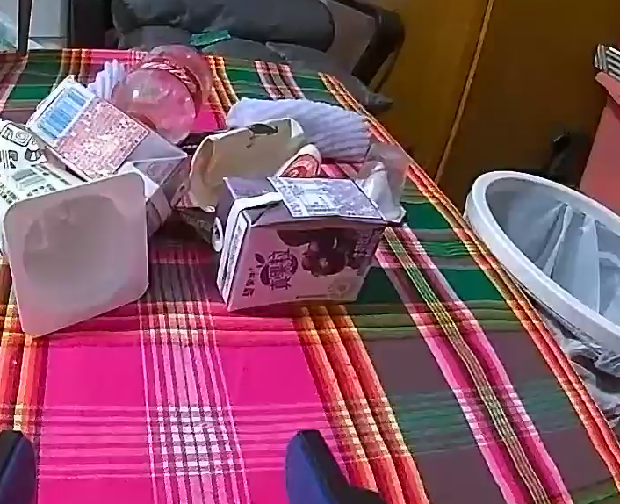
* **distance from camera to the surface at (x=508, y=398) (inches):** 9.8
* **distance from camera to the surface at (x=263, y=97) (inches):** 20.3
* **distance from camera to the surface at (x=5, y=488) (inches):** 3.1
